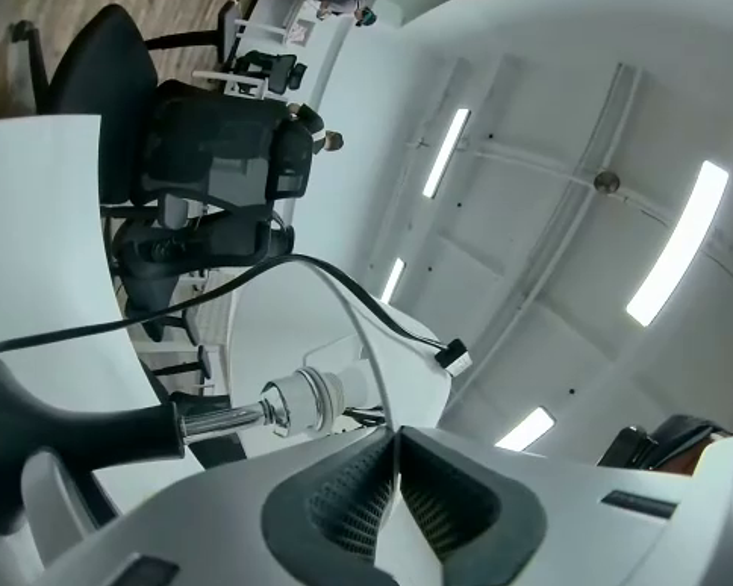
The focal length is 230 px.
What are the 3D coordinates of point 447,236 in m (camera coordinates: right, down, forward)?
(1.217, -0.872, 3.325)

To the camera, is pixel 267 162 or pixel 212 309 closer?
pixel 267 162

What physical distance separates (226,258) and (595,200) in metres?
3.029

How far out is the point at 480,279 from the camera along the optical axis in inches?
107.88

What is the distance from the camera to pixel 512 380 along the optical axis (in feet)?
7.581

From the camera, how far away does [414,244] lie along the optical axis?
3.694 m

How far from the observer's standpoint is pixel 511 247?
240.9 cm

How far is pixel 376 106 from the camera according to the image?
3107mm

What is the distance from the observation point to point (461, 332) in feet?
9.658

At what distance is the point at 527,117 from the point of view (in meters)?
2.136

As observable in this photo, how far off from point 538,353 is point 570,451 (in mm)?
1202

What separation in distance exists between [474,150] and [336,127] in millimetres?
2036

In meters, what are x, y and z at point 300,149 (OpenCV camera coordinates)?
(-0.293, -0.622, 0.913)

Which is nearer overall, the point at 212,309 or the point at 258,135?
the point at 258,135

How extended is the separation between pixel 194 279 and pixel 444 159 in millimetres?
3067

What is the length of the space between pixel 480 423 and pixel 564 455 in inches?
45.55

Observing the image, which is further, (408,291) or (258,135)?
(408,291)

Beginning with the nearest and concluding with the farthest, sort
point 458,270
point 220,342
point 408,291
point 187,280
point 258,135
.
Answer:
point 258,135 → point 220,342 → point 187,280 → point 458,270 → point 408,291

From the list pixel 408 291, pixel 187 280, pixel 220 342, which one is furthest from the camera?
pixel 408 291

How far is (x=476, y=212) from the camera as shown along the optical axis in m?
2.878

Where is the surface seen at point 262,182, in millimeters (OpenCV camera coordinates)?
(-436, -462, 892)

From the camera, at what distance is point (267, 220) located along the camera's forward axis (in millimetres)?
969

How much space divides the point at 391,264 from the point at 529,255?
8.263 ft
